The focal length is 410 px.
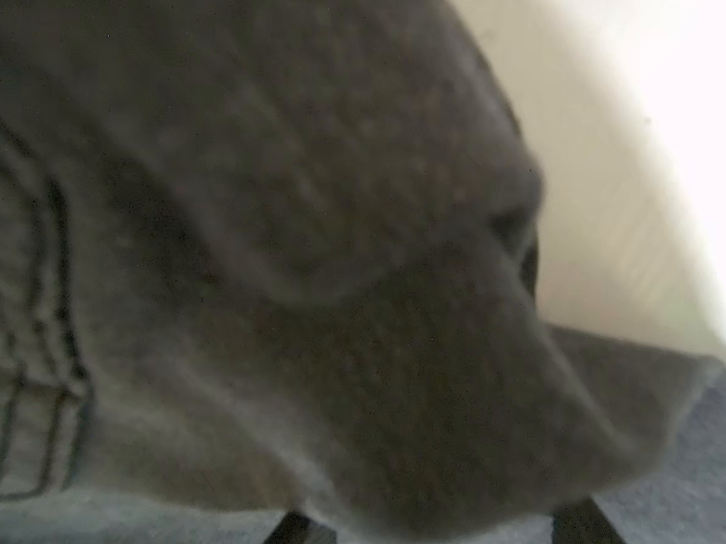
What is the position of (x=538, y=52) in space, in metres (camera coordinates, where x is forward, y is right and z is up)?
(0.068, 0.032, 0.037)

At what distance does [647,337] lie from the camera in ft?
0.350

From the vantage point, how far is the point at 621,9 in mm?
64

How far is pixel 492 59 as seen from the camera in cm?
6.9

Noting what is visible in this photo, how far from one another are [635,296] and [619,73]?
57mm

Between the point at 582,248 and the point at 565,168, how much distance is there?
0.070ft

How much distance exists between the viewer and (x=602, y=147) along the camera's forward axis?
77mm

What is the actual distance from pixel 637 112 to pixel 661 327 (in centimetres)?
6.5

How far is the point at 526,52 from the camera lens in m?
0.068

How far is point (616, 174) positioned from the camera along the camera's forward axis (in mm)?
80

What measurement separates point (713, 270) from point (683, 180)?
0.033m

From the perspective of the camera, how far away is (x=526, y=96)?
0.236ft

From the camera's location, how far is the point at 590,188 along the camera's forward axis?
0.082 m

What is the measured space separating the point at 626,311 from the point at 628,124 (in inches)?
2.03

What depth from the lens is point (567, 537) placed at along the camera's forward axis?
7.6 centimetres

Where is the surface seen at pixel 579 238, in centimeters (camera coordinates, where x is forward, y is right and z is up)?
(8.9, 5.2, 0.8)

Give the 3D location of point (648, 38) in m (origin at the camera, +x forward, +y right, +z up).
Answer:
(0.066, 0.053, 0.041)
